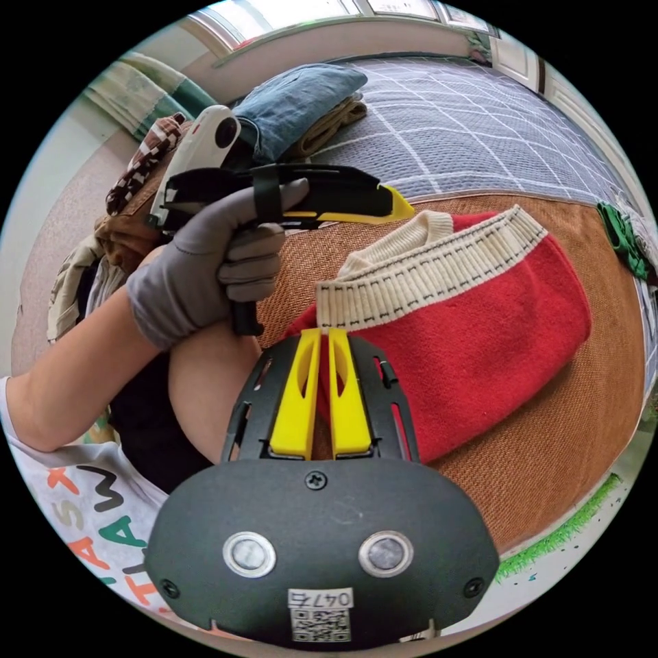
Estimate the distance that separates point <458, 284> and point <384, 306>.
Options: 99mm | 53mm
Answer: 99mm
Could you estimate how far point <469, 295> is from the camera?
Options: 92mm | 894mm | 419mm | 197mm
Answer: 197mm
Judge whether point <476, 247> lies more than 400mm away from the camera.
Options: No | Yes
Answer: No
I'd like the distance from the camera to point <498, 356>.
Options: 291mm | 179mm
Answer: 179mm
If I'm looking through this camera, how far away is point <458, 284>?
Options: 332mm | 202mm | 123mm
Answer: 202mm
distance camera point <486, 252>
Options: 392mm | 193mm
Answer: 193mm
